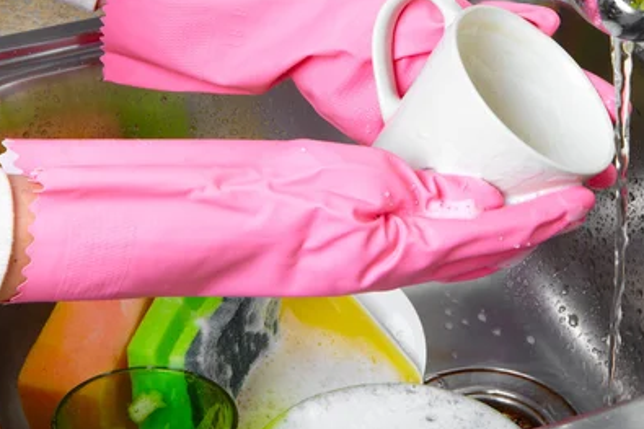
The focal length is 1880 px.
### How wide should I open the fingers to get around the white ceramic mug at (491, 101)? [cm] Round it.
8

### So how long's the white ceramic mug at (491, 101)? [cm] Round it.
12

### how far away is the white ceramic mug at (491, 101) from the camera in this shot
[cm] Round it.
88

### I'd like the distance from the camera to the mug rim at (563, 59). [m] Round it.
0.88

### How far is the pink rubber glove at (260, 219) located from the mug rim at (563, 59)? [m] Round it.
0.17

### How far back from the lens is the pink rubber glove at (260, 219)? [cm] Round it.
81

